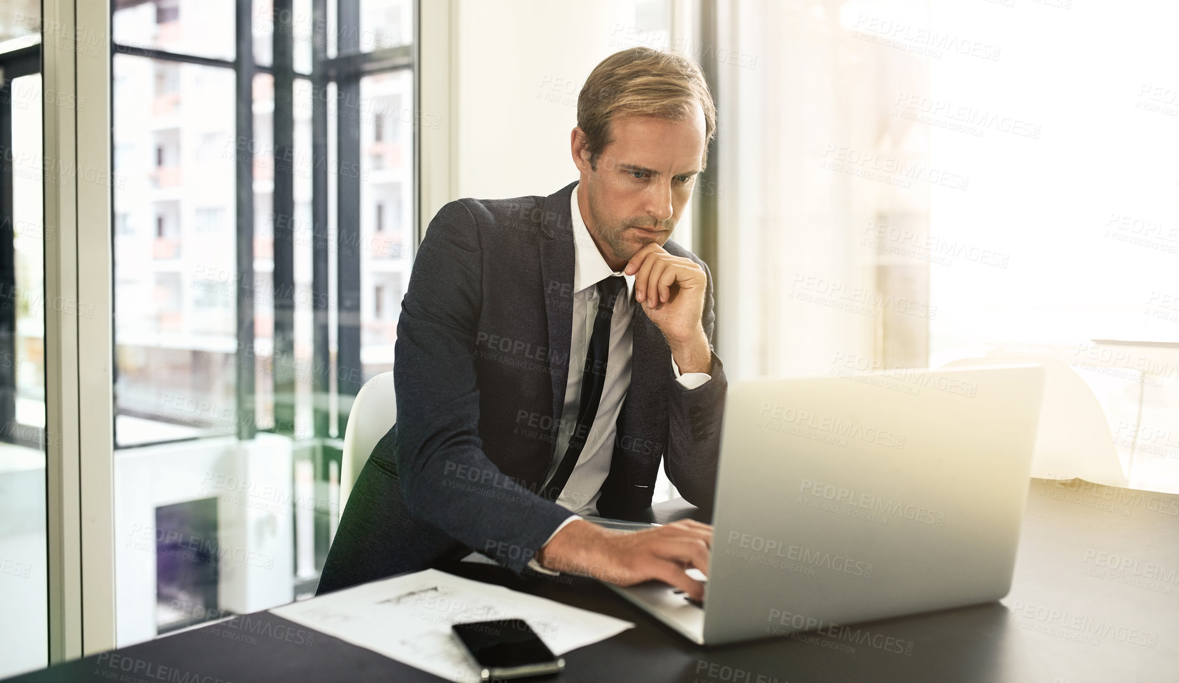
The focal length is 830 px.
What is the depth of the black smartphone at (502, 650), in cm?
71.0
